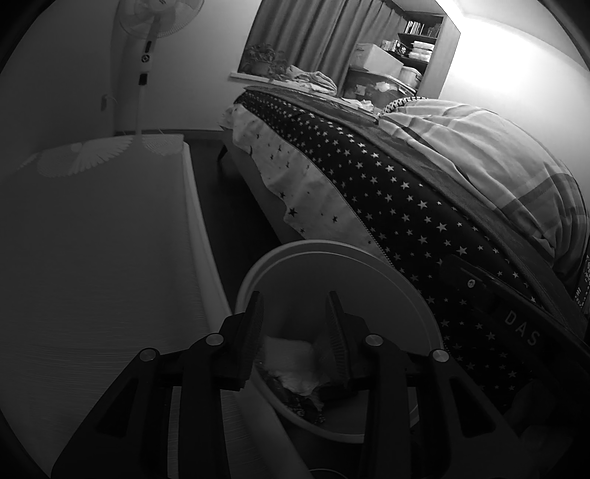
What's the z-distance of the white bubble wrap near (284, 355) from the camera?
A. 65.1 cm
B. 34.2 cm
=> B. 34.2 cm
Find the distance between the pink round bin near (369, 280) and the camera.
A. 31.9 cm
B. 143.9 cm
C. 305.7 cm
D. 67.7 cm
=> A. 31.9 cm
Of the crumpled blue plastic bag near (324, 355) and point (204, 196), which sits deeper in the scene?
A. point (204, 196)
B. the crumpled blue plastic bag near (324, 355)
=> A. point (204, 196)
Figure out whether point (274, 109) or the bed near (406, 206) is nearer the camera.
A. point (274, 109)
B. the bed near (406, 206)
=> B. the bed near (406, 206)
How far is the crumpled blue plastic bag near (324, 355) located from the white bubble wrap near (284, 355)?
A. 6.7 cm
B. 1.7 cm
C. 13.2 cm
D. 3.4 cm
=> A. 6.7 cm
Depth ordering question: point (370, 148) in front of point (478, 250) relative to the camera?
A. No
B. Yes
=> A. No
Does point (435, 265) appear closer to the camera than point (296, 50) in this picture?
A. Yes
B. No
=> A. Yes
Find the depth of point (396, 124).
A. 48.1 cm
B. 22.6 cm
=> A. 48.1 cm
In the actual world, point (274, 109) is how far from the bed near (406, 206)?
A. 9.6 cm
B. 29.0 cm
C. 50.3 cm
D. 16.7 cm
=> C. 50.3 cm
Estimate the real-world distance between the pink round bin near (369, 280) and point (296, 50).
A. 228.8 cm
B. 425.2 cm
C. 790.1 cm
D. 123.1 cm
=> A. 228.8 cm
